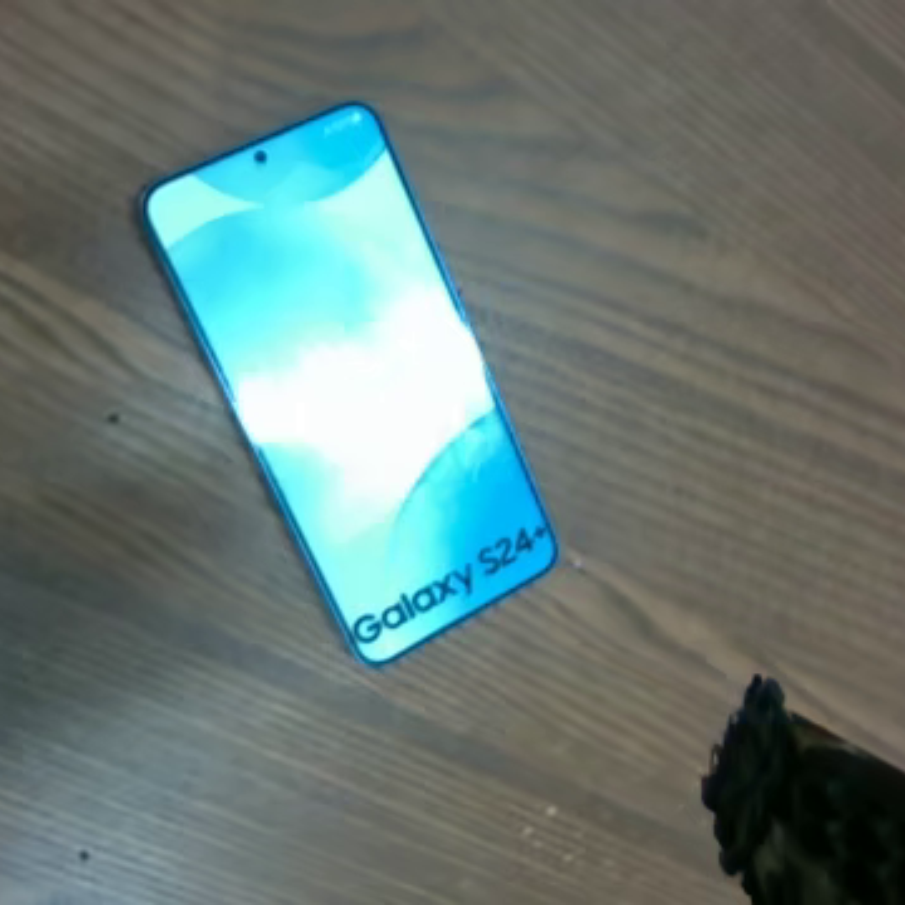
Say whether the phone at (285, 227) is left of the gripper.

yep

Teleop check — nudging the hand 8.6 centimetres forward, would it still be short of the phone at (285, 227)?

yep

